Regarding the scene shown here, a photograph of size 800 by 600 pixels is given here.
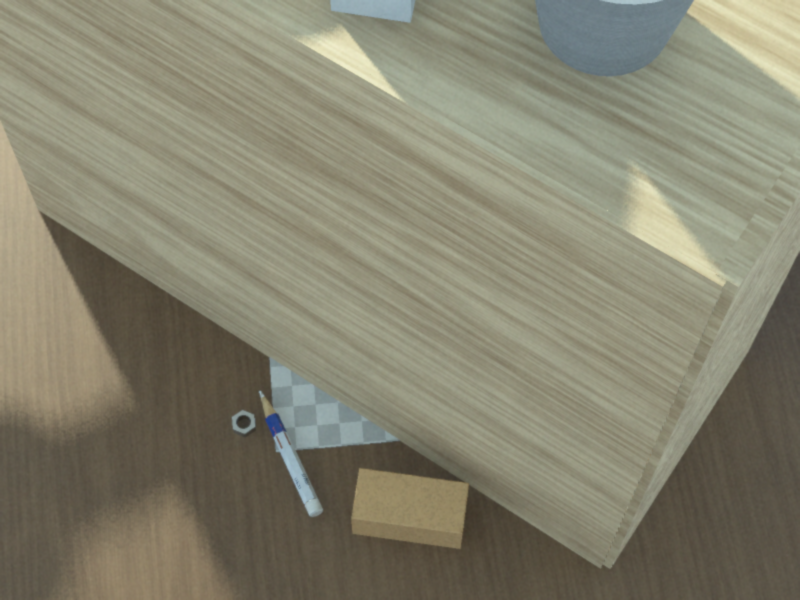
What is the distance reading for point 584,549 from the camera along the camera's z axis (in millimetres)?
1126

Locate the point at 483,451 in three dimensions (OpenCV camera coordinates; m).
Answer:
(0.056, 0.102, 1.087)

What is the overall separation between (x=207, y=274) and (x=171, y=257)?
1.39 inches

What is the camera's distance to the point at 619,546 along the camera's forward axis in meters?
1.09

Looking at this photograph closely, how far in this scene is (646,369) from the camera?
0.83m

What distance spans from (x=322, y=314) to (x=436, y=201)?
0.836 feet

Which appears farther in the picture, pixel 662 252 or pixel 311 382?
pixel 311 382

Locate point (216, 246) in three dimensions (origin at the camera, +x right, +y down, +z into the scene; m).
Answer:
(-0.123, -0.036, 1.078)

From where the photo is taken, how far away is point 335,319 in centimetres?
105.3

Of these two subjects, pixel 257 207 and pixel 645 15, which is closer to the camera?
pixel 645 15

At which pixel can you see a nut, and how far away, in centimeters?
(240, 417), 118.0 centimeters

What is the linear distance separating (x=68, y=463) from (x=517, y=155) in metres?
0.55

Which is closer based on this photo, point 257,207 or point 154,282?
point 257,207

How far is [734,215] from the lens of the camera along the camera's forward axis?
2.406 ft

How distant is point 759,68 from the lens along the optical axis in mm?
767

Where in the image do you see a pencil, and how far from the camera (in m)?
[291,459], 1.160 m

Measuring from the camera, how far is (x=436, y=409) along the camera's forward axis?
1.08m

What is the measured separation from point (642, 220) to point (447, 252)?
0.516 feet

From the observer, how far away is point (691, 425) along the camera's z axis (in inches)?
41.11
